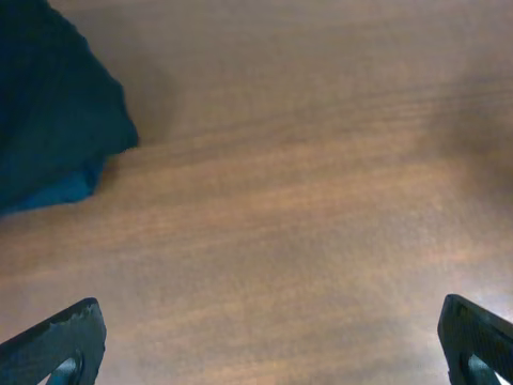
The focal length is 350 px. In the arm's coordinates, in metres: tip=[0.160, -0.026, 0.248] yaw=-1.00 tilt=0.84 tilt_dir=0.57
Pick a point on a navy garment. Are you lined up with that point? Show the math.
Navy garment: at (32, 123)
Where the gripper would land if lowered vertically: (271, 327)
Offset right in the picture ≈ -0.231 m
Offset up in the picture ≈ 0.178 m
Picture right, in the arm's axes = (cos(yaw), sin(yaw)) = (cos(-1.00), sin(-1.00)) = (0.540, -0.841)
Picture up, in the arm's axes = (-sin(yaw), cos(yaw)) = (0.841, 0.540)
Move = offset right * picture right + offset up * picture up = -0.231 * (0.540, -0.841) + 0.178 * (0.841, 0.540) = (0.025, 0.290) m
Target = tip + move = (0.160, -0.026) + (0.025, 0.290) = (0.185, 0.264) m
Length of the move = sqrt(0.025^2 + 0.290^2) = 0.291 m
Lined up (within 0.02 m)? 0.291 >= 0.02, so no
